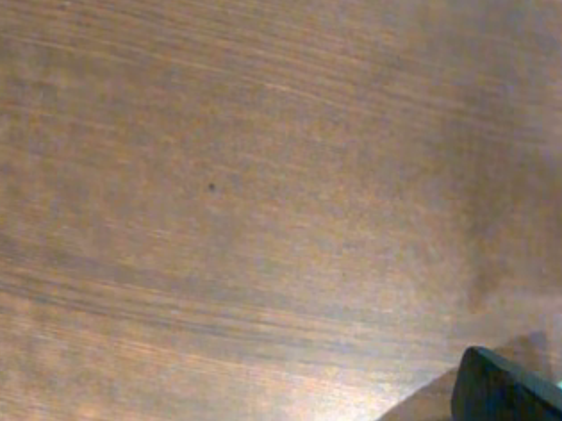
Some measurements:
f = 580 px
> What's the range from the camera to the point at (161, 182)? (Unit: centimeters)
37.0cm
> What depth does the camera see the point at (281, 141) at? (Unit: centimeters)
38.9cm
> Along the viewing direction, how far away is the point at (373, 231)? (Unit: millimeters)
403mm
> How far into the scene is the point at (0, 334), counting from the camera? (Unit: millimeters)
345mm
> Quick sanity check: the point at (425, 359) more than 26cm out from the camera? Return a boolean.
True
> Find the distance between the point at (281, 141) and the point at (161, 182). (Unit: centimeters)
8.4cm
